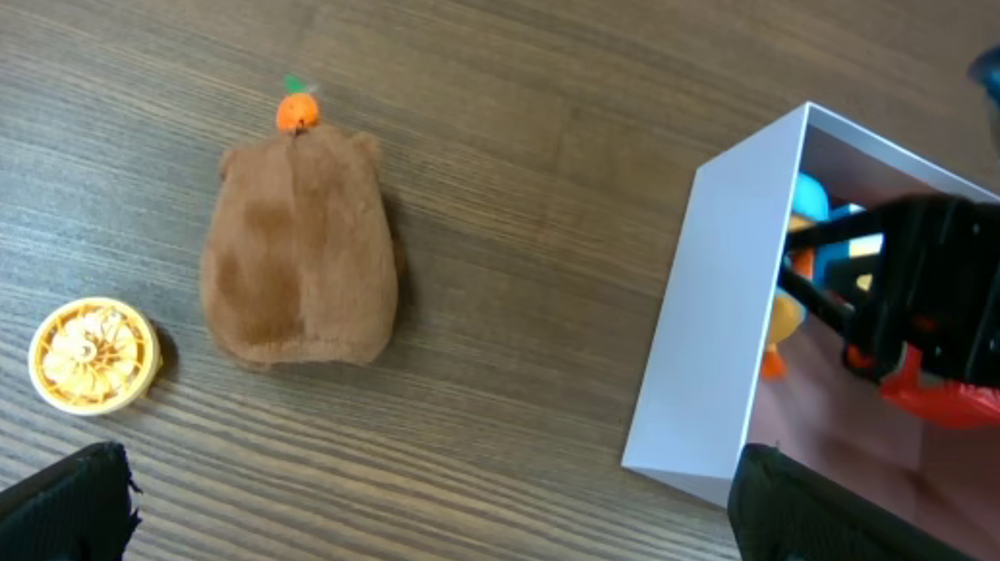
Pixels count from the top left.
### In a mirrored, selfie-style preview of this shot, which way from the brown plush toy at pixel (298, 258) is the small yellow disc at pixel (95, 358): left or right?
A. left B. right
B. right

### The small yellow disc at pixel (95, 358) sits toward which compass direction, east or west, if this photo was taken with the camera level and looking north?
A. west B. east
A. west

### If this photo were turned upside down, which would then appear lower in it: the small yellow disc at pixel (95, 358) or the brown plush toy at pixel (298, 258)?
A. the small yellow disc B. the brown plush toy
B. the brown plush toy

